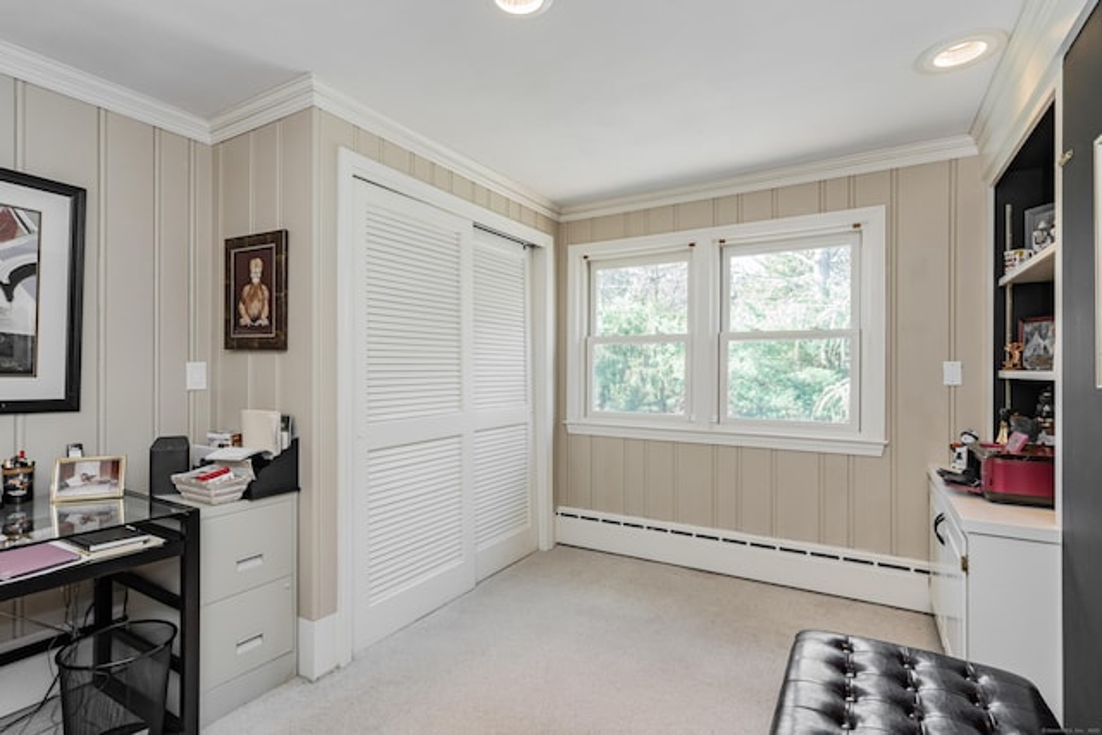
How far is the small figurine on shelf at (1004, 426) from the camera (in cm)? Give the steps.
Opposite edges: (1006, 407), (1000, 444)
Actual span ≈ 17.1 cm
Span in the image = √((1006 - 1000)² + (444 - 407)²) = 37 px
Focal length ≈ 560 px
Depth = focal length × actual span / span in the image = 560 × 17.1 / 37 = 258.8 cm
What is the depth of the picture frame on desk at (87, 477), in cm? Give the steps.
Opposite edges: (52, 480), (125, 478)
Actual span ≈ 27.3 cm
Span in the image = √((125 - 52)² + (480 - 478)²) = 73 px
Depth = focal length × actual span / span in the image = 560 × 27.3 / 73 = 209.4 cm
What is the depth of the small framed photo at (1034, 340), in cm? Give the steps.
Opposite edges: (1036, 317), (1036, 370)
Actual span ≈ 22.7 cm
Span in the image = 370 - 317 = 53 px
Depth = focal length × actual span / span in the image = 560 × 22.7 / 53 = 239.8 cm
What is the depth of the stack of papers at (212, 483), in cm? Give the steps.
Opposite edges: (174, 486), (254, 475)
Actual span ≈ 31.0 cm
Span in the image = √((254 - 174)² + (486 - 475)²) = 81 px
Depth = focal length × actual span / span in the image = 560 × 31.0 / 81 = 214.3 cm
